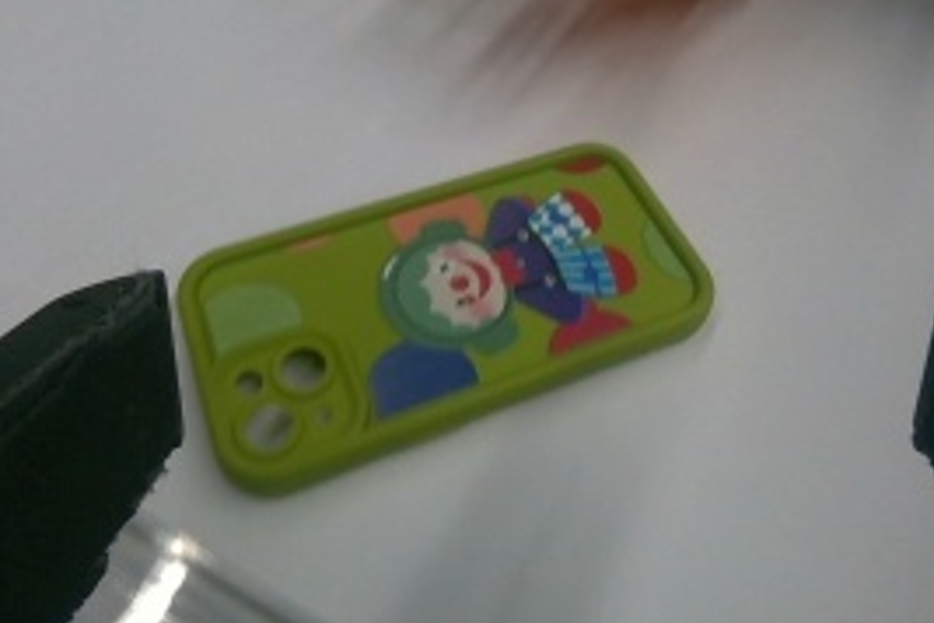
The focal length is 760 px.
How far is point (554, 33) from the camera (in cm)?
31.6
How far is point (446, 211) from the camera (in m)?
0.242
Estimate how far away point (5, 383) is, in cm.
6.3
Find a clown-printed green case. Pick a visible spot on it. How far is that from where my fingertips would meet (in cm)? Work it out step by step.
Where the fingertips would meet: at (543, 299), depth ~ 11.4 cm
Clown-printed green case: at (379, 323), depth ~ 21.7 cm
Forward = object depth - fingertip depth = 21.7 - 11.4 = 10.3 cm
Right of the fingertips ~ -3.8 cm
Down from the fingertips ~ 1.4 cm
Straight-line distance = sqrt(forward**2 + right**2 + down**2) = sqrt(10.3**2 + (-3.8)**2 + 1.4**2) = 11.1 cm
